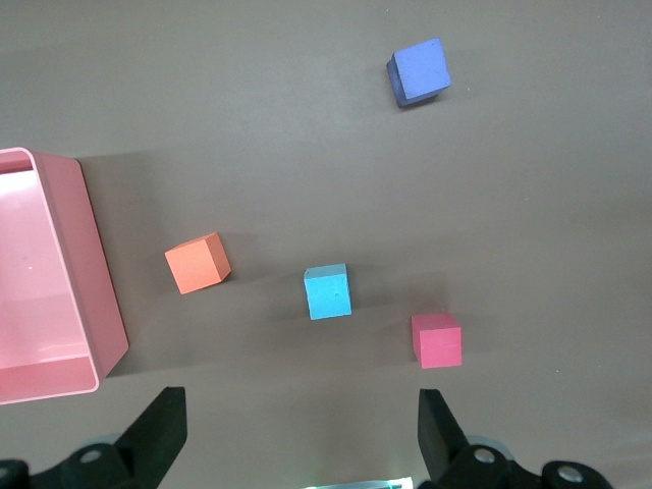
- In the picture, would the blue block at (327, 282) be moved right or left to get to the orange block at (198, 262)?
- Left
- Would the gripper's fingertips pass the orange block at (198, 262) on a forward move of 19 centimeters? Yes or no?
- No
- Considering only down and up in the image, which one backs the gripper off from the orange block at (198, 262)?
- Down
